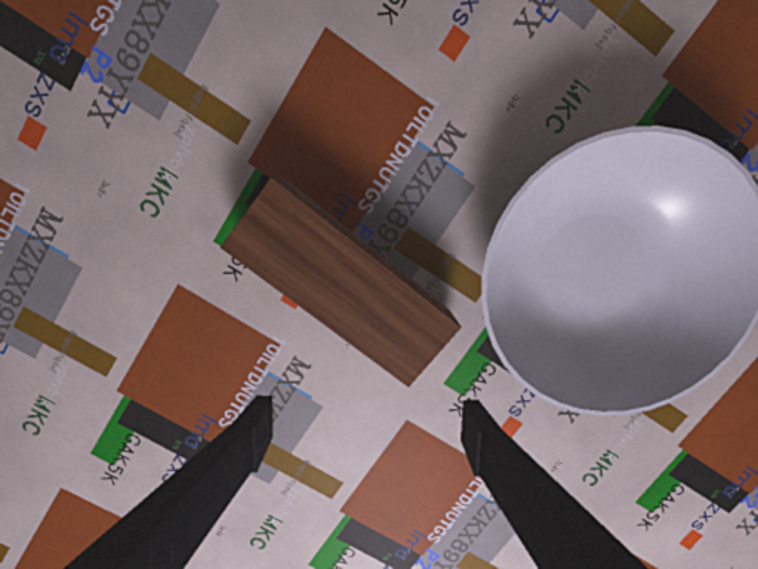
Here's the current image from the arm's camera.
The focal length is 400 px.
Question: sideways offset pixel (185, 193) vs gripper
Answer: Left 0.122m.

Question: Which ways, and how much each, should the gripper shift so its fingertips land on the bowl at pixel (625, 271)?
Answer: Right 0.179m, up 0.028m, forward 0.151m.

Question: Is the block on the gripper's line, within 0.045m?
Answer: Yes.

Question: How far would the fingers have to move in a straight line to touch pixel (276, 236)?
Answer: Roughly 0.136m.

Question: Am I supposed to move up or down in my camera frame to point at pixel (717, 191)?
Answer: Up.

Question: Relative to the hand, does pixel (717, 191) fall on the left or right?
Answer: Right.

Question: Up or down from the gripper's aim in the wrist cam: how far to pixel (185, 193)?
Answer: Up 0.081m.

